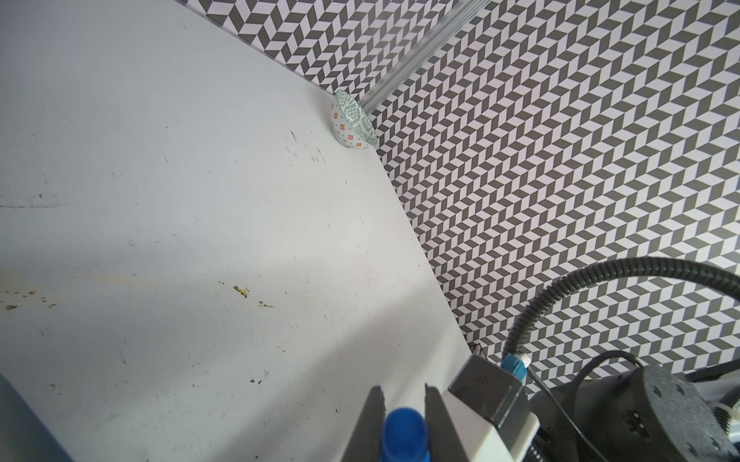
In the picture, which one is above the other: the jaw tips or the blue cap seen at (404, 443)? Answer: the jaw tips
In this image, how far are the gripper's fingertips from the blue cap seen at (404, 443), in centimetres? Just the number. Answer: 2.4
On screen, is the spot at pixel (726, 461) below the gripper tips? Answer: yes
